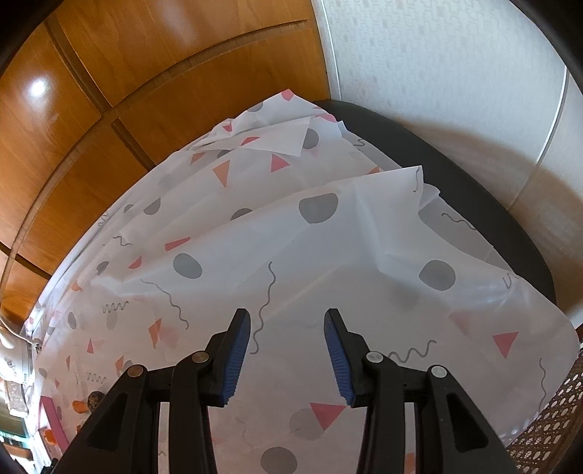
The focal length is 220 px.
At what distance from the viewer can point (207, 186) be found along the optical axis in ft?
0.878

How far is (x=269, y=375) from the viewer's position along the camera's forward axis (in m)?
0.170

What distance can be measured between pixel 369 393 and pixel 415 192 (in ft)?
0.603

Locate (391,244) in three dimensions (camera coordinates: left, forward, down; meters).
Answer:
(-0.081, 0.161, -0.007)

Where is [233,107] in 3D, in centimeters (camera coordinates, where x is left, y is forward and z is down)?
(9.6, 33.0, -26.1)

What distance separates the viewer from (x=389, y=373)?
64 mm

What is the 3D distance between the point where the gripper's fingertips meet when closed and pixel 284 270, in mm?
73

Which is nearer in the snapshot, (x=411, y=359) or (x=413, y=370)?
(x=413, y=370)

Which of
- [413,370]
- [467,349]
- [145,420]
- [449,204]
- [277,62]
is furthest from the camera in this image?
[277,62]

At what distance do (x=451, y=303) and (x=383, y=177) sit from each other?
122 millimetres

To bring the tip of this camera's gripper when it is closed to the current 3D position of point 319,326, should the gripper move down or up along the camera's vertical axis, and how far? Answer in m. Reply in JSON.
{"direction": "down", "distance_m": 0.024}

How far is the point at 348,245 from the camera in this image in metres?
0.183

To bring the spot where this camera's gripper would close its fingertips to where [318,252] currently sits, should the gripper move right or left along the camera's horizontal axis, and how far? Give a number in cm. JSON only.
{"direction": "right", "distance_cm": 2.5}

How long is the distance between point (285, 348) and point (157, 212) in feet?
0.760

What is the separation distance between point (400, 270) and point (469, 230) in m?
0.117

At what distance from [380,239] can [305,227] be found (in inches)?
2.39

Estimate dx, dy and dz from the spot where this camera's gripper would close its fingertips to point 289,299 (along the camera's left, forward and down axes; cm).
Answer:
(-0.1, 6.5, 0.4)

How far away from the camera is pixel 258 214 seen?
0.598 feet

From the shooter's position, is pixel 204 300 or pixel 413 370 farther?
pixel 204 300

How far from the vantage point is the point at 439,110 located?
216mm

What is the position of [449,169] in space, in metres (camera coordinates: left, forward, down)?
(-0.219, 0.229, -0.114)

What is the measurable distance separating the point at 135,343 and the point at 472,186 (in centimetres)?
47.4

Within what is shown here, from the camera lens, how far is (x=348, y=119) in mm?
311

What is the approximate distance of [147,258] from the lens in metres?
0.250

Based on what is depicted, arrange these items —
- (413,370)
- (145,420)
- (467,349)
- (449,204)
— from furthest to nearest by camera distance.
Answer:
(449,204), (467,349), (413,370), (145,420)

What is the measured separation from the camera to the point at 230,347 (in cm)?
8.3

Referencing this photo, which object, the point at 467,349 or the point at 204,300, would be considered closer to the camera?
the point at 467,349
